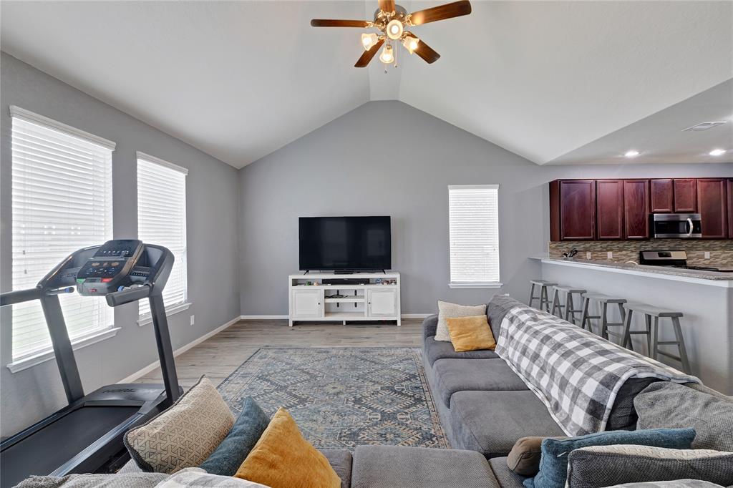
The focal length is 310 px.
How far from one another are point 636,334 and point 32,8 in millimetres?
5526

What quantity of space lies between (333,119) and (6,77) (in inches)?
157

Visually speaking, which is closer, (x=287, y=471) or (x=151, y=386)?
(x=287, y=471)

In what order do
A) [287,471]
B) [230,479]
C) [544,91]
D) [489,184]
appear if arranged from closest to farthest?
[230,479]
[287,471]
[544,91]
[489,184]

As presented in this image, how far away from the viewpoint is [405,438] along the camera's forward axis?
7.07 feet

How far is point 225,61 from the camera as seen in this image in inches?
117

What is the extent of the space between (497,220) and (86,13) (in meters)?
5.36

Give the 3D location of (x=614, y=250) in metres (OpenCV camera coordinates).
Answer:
(4.03, 0.10, 5.11)

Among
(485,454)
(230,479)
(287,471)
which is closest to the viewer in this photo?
(230,479)

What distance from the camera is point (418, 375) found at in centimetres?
314

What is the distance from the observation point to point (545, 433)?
1.50 meters

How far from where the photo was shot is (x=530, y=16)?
2660mm

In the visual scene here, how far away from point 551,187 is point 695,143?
1700mm

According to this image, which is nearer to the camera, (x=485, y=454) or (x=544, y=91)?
(x=485, y=454)

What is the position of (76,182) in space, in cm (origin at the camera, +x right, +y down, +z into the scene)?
(-236, -50, 256)

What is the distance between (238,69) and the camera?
125 inches

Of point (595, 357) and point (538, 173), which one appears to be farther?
point (538, 173)

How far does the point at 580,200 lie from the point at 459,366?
414cm

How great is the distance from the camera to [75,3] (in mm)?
2004

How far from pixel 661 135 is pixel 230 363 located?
562 cm

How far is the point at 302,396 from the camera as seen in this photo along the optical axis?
2754mm

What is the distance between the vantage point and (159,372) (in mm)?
3309

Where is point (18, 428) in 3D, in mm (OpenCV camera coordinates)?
(-2288, 1211, 2066)
